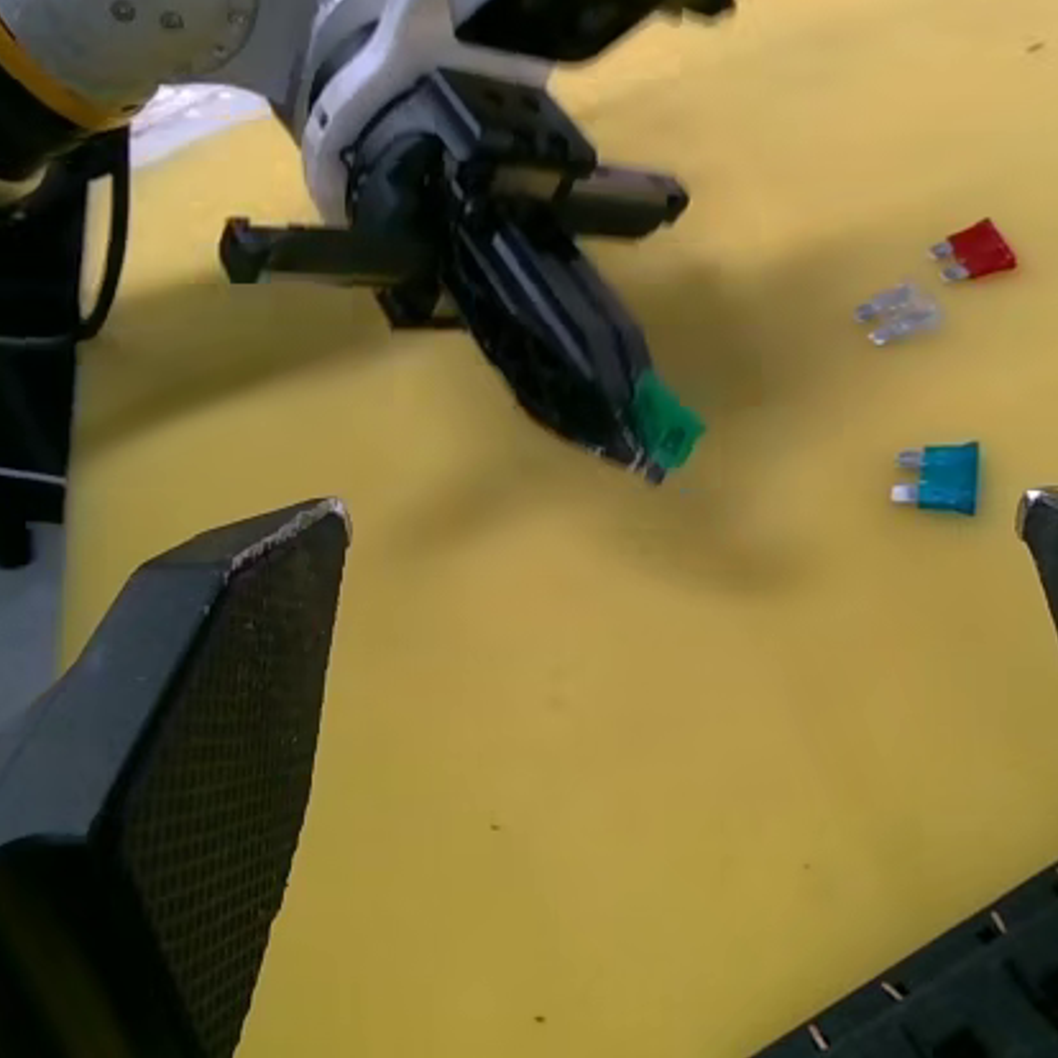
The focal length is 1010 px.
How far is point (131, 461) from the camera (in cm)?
31.4
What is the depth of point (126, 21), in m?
0.26
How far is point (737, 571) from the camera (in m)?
0.24
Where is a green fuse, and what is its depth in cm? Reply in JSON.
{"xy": [668, 428], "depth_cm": 21.6}
